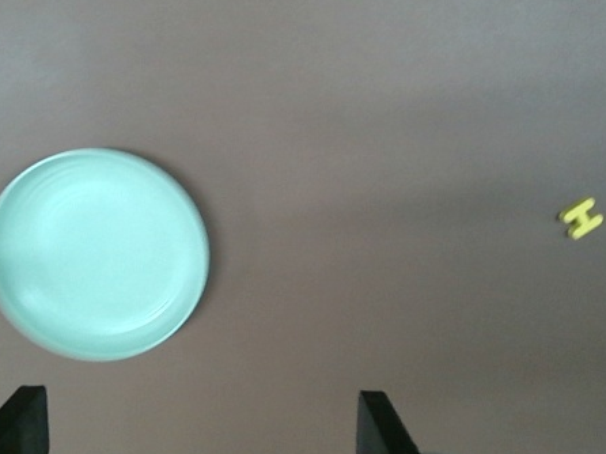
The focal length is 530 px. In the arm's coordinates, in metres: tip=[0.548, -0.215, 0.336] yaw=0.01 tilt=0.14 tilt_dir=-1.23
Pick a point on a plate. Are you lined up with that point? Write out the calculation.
Plate: at (94, 243)
Spot straight below the gripper: (209, 204)
Gap right in the picture ≈ -0.109 m
Gap up in the picture ≈ -0.033 m
Picture right, in the arm's axes = (cos(yaw), sin(yaw)) = (cos(0.01), sin(0.01)) = (1.000, 0.010)
Picture up, in the arm's axes = (-sin(yaw), cos(yaw)) = (-0.010, 1.000)
Move = gap right * picture right + gap up * picture up = -0.109 * (1.000, 0.010) + (-0.033) * (-0.010, 1.000) = (-0.109, -0.034) m
Goal = tip + move = (0.548, -0.215) + (-0.109, -0.034) = (0.439, -0.249) m
Length of the move = sqrt((-0.109)^2 + (-0.034)^2) = 0.114 m
Lined up (within 0.02 m)? 0.114 >= 0.02, so no
